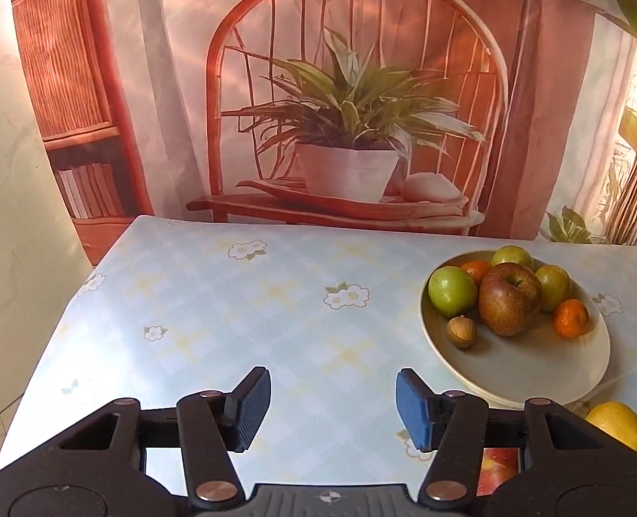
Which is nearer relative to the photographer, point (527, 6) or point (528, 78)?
point (527, 6)

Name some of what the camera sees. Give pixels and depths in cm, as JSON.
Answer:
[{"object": "yellow citrus", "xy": [618, 425], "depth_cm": 19.9}, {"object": "beige plate", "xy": [527, 374], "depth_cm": 29.4}, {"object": "orange mandarin", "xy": [571, 318], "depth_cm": 30.6}, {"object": "small brown nut-like fruit", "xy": [461, 331], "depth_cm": 31.1}, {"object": "red-brown apple", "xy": [509, 298], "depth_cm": 29.7}, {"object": "pale blue flowered cloth", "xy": [245, 307], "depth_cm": 37.9}]

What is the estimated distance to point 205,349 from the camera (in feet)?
1.10

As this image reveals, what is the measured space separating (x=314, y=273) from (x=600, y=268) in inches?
14.62

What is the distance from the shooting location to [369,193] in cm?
55.5

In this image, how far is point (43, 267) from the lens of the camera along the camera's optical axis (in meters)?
0.79

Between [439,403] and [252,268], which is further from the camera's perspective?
[252,268]

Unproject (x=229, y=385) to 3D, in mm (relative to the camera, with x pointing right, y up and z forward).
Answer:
(-74, -105, 307)

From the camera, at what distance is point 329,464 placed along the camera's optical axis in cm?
25.1

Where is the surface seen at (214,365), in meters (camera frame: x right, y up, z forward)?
(-0.091, -0.092, 0.322)

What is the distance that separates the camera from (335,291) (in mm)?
392

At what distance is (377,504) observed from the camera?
54 mm

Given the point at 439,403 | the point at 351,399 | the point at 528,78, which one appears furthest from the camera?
the point at 528,78

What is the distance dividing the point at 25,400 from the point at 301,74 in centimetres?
48.8

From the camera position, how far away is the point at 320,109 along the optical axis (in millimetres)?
488

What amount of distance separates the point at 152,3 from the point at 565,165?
629 millimetres

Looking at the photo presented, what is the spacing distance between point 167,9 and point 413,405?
1.717ft

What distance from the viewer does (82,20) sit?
399 mm
